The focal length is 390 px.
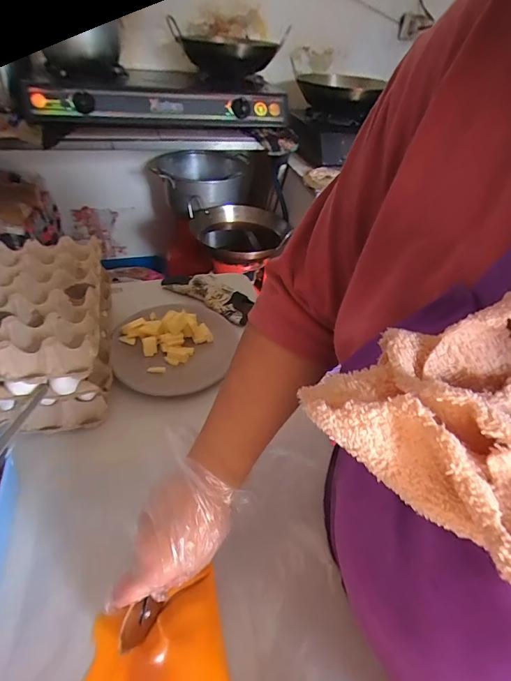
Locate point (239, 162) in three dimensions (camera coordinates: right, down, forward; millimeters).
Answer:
(-63, -679, 1481)

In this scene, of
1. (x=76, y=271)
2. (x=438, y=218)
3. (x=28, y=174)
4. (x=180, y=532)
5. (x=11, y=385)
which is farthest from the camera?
(x=28, y=174)

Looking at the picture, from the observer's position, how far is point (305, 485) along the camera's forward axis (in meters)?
0.479

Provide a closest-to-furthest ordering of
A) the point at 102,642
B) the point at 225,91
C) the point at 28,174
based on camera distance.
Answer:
the point at 102,642, the point at 225,91, the point at 28,174

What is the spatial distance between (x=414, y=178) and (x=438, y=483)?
0.516 feet

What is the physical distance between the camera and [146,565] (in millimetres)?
313

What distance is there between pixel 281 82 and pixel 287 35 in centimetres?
17.8

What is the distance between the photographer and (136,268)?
1.603m

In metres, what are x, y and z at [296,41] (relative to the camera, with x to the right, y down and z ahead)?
(0.135, -0.989, 1.281)

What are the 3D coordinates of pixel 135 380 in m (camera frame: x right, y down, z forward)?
(-0.179, 0.060, 0.578)

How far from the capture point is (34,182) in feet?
4.310

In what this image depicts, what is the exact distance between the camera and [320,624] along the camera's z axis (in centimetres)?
38.1

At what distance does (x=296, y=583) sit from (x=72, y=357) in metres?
0.354

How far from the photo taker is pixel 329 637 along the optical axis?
0.373m

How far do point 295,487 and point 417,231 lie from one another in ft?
1.189

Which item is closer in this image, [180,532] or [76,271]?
[180,532]

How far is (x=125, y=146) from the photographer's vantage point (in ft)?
3.533

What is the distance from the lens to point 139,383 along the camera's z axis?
57.3cm

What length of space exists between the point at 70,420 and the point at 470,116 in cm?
52.2

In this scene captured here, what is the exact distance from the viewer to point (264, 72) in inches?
49.09

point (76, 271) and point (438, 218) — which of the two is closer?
point (438, 218)

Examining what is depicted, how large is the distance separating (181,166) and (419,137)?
4.934 feet
